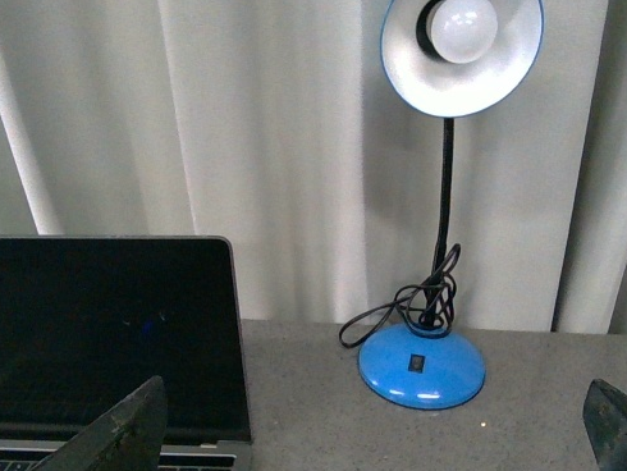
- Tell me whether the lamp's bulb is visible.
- Yes, it is visible.
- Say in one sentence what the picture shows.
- The picture shows a blue desk lamp and an open laptop on a grey surface in front of light-coloured curtains.
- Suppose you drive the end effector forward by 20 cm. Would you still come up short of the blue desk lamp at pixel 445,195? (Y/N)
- Y.
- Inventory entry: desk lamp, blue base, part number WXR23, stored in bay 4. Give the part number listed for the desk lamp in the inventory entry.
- WXR23
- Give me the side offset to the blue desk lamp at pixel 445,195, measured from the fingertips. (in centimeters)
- Right: 11.2 cm.
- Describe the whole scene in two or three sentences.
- An open laptop with a dark screen sits at the left of a grey, speckled surface, next to a blue desk lamp with a black stem and its cord bundled around it. Pale curtains hang behind them. Dark gripper fingers show at the lower left and right edges of the view.
